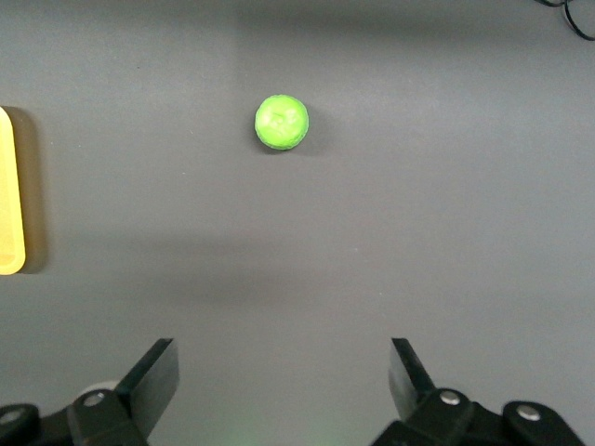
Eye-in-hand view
Using depth, how far is the spot @ (282, 123) from pixel (509, 145)? Use millimeters. Reply in plain English.

Somewhere around 343 mm.

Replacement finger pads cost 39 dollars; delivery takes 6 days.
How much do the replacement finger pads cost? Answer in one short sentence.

The replacement finger pads cost 39 dollars.

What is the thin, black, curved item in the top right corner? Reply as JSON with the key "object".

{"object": "cable"}

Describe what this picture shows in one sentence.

An open black two-fingered gripper is over a plain grey surface with a bright green round object, part of a yellow object at the left edge and a bit of black cable in the top right corner.

The spot @ (282, 123) or pixel (124, 389): which one is farther away from the camera? Reply in plain English.

The spot @ (282, 123).

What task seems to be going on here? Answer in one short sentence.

A gripper seems to be approaching a round green object, perhaps to pick it up.

